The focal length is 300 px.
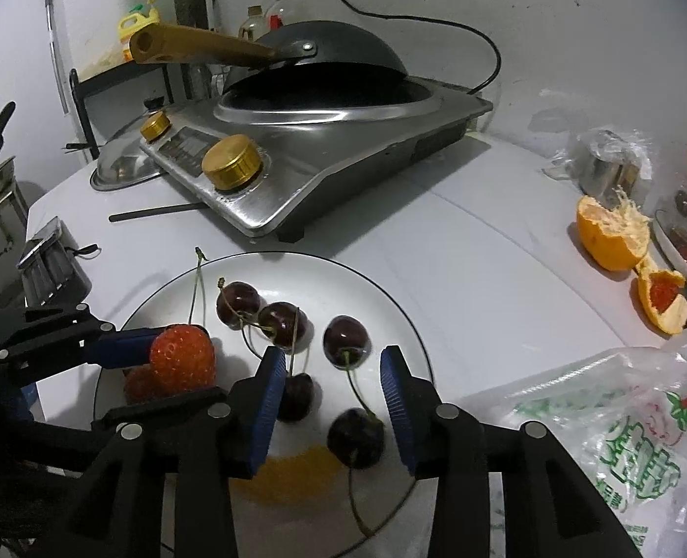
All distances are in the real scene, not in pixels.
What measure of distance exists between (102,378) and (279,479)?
0.115 meters

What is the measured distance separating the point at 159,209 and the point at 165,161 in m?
0.066

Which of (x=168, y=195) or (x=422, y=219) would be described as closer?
(x=422, y=219)

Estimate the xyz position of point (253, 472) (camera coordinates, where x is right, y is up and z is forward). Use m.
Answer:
(-0.023, -0.050, 0.064)

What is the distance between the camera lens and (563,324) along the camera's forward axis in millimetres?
189

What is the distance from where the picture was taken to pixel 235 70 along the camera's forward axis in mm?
342

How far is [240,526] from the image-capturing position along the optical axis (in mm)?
101

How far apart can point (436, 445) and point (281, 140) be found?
227 mm

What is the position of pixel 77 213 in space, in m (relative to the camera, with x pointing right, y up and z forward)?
(-0.406, 0.099, 0.322)

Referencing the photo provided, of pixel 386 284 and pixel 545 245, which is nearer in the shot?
pixel 386 284

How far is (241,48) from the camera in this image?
203 millimetres

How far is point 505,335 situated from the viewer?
0.187 metres

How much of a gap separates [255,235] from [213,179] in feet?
0.175

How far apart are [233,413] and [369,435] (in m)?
0.068

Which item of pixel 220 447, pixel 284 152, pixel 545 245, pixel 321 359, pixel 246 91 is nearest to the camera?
pixel 220 447

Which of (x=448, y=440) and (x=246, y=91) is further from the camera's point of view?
(x=246, y=91)

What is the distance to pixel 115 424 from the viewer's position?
0.075 meters

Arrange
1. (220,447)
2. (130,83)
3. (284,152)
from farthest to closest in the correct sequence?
1. (130,83)
2. (284,152)
3. (220,447)

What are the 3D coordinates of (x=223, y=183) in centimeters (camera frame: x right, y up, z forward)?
(-7.8, 6.2, 18.0)

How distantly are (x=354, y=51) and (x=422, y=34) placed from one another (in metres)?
0.220

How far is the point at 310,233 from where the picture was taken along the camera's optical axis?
0.260m

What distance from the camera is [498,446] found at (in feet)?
0.219

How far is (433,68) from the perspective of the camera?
1.455 ft
